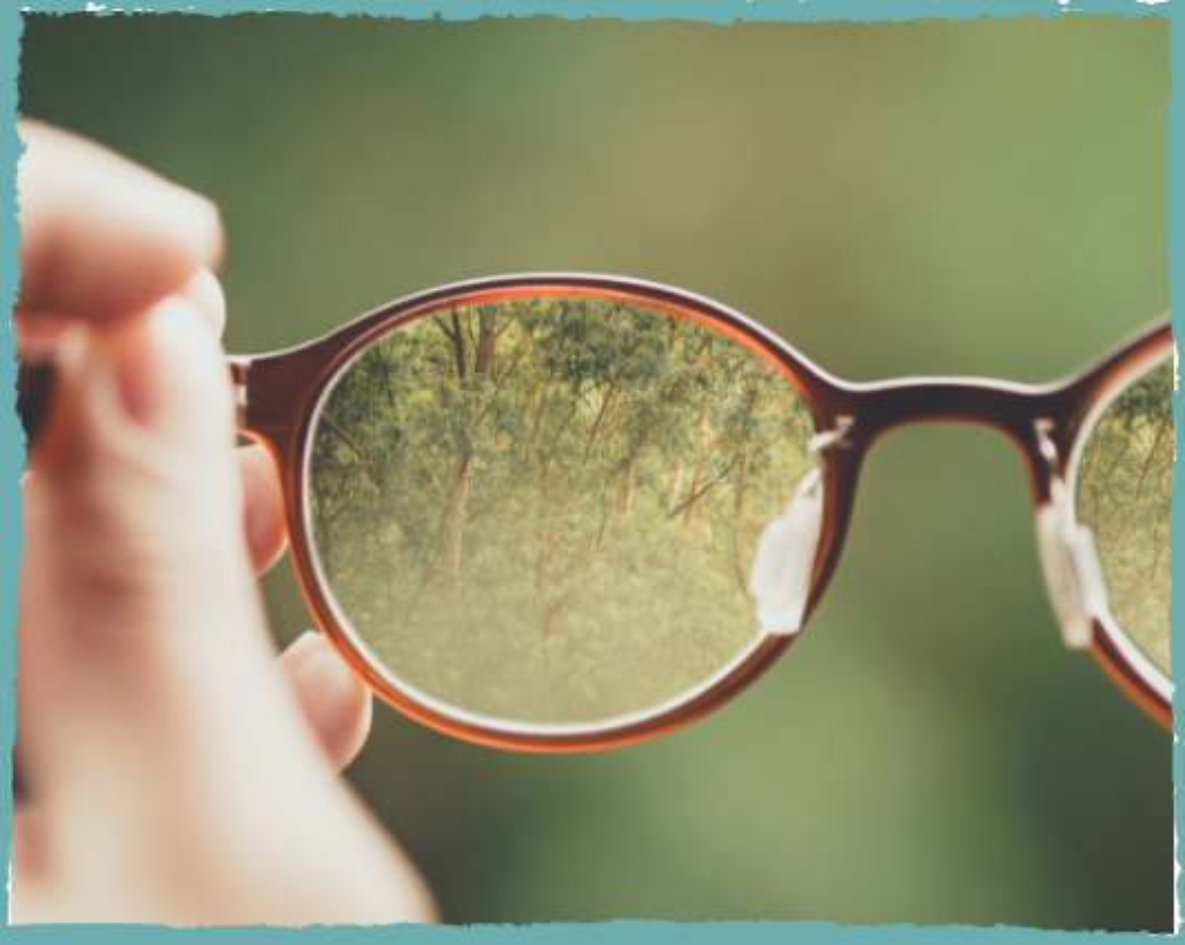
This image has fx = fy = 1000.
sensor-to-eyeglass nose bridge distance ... 3.6 in
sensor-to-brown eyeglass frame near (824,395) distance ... 3.7 in
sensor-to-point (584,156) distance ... 3.9 in
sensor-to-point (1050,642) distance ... 3.8 in
